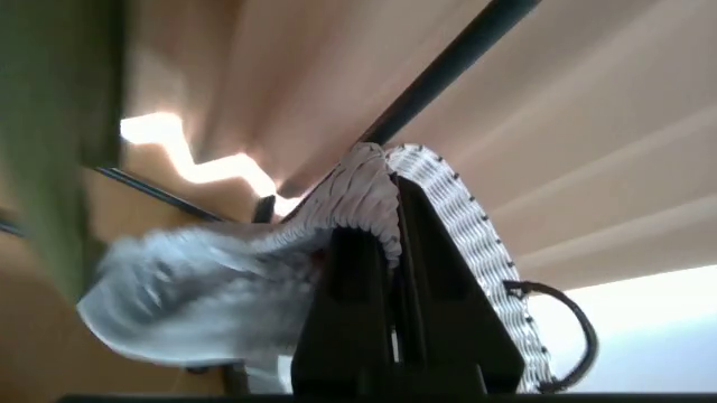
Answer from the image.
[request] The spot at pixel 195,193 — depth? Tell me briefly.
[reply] Looks like 75.0 cm.
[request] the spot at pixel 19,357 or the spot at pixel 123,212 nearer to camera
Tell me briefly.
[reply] The spot at pixel 19,357.
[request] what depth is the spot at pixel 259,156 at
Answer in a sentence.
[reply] That's 83.4 cm.
